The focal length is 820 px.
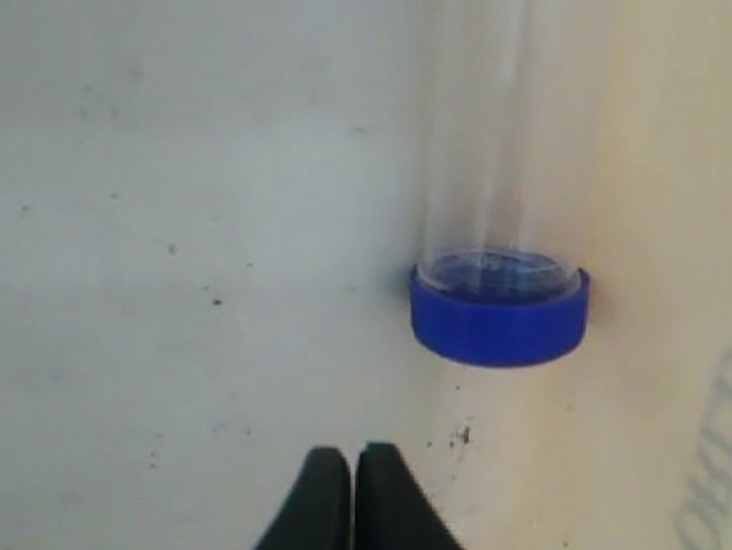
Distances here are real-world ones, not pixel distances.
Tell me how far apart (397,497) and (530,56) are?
0.092 m

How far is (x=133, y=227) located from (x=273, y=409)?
0.052m

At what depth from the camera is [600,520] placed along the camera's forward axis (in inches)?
6.84

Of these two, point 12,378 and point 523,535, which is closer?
point 12,378

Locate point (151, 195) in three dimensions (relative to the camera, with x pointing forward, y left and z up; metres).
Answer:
(0.151, 0.039, 0.015)

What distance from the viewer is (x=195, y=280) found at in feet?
0.529

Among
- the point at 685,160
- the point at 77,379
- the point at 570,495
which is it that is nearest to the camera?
the point at 685,160

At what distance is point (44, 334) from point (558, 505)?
117 millimetres

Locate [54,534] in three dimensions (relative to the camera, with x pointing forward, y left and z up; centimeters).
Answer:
(17.7, 6.7, -5.6)

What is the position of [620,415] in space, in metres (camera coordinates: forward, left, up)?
(0.164, -0.050, -0.028)

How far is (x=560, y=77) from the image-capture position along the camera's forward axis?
0.513 ft

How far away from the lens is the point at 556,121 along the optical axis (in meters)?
0.160

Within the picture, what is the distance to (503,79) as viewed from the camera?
0.157m

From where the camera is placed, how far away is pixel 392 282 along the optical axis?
0.175 m

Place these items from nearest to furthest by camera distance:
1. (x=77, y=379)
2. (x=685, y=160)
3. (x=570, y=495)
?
(x=685, y=160), (x=77, y=379), (x=570, y=495)

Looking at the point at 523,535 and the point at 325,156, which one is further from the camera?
the point at 523,535

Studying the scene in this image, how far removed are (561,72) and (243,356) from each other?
84mm

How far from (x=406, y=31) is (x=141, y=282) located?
69 mm

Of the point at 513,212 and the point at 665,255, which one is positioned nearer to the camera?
the point at 665,255

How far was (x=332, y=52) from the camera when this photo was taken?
15.1 centimetres

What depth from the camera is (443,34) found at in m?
0.154

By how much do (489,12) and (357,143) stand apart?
0.034 meters

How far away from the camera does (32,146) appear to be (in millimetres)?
142
